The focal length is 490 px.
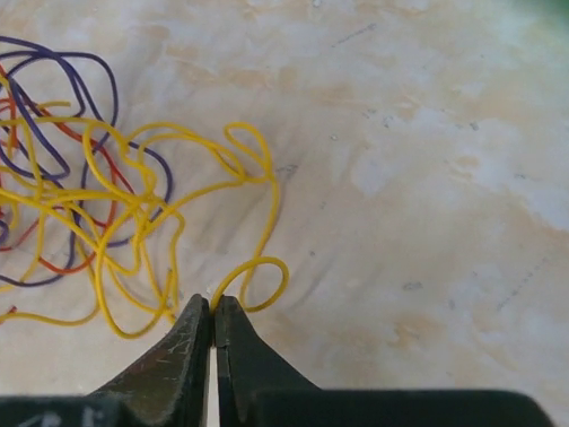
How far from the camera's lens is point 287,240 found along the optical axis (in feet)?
0.583

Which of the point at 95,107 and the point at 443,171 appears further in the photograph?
the point at 95,107

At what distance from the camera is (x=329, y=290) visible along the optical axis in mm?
171

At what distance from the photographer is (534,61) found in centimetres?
17.5

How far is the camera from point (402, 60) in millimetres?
185

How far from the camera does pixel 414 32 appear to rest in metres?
0.186

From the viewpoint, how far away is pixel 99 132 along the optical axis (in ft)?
0.667

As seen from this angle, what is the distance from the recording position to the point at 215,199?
187 millimetres

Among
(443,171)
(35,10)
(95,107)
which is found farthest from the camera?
(35,10)

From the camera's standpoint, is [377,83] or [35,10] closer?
[377,83]

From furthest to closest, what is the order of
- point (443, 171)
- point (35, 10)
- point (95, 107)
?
point (35, 10)
point (95, 107)
point (443, 171)

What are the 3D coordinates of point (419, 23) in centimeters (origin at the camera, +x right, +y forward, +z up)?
(4.8, 18.7, 6.9)

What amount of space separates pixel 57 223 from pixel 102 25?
92 mm

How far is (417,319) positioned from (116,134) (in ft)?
0.451

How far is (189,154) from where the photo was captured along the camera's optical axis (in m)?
0.194

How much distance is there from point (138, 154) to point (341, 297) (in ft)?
0.327

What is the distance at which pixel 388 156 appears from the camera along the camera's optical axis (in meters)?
0.177

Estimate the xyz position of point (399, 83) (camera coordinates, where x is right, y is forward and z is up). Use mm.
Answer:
(40, 183, 46)

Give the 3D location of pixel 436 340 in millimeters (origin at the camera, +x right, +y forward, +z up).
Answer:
(48, 160, -41)

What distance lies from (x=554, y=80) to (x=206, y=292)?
13.8 centimetres

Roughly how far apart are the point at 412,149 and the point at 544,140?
0.040 m

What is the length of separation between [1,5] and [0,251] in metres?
0.127
